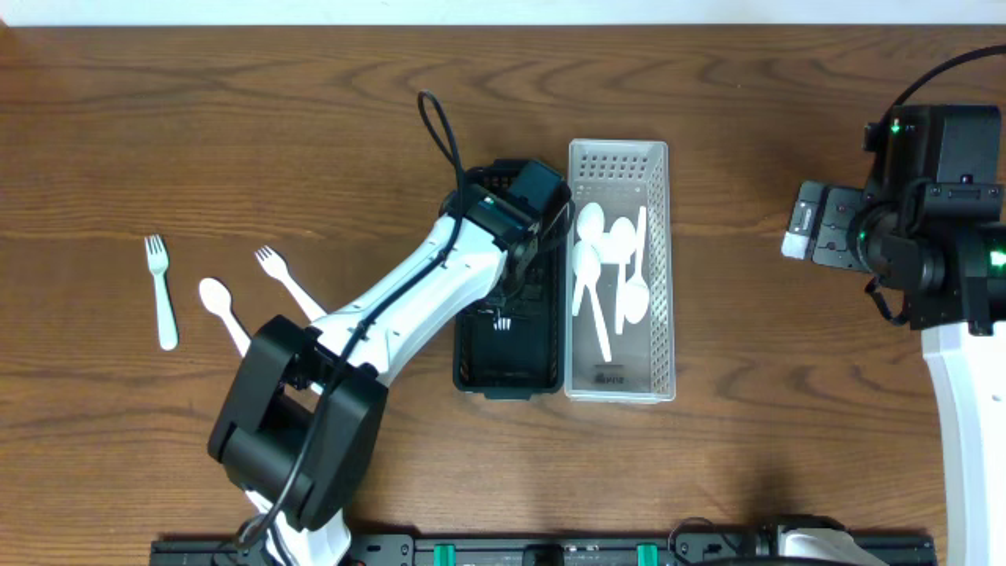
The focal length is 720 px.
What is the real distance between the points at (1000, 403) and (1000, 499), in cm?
5.2
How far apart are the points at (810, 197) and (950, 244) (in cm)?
20.3
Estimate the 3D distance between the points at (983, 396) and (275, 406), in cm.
43.3
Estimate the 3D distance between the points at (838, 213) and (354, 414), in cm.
41.8
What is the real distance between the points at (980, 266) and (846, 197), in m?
0.19
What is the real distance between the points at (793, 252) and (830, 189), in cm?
6.6
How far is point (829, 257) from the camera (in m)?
0.60
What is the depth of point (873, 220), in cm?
54.2
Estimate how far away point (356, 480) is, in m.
0.51
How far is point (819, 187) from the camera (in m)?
0.61
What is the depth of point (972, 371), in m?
0.40
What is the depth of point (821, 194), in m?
0.61
